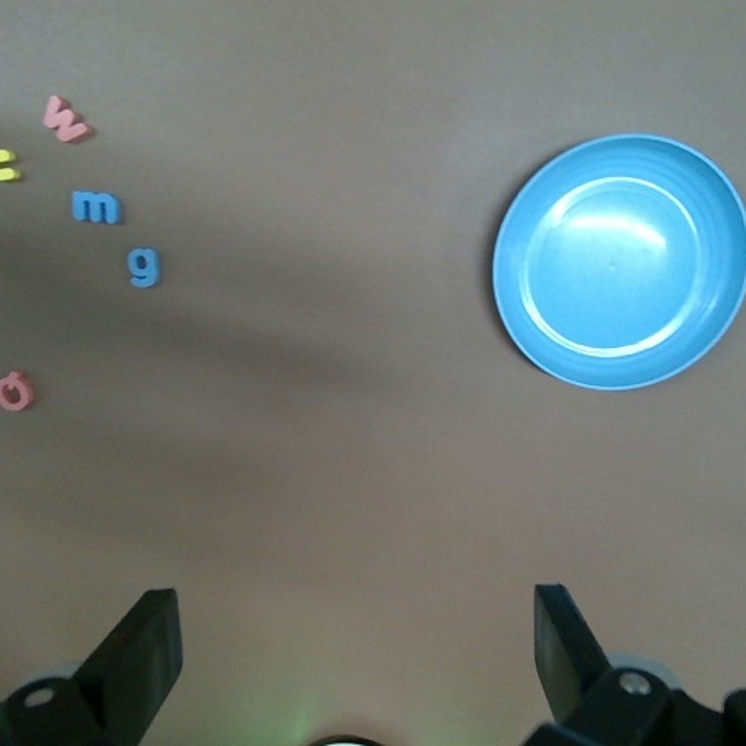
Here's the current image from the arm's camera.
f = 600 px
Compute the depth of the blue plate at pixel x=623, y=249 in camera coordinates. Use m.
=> 0.480m
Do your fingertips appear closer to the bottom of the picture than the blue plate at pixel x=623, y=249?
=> Yes
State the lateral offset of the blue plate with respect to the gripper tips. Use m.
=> Right 0.195m
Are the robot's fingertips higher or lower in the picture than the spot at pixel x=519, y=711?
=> Higher
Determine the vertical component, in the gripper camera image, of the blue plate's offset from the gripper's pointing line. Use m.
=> Up 0.123m
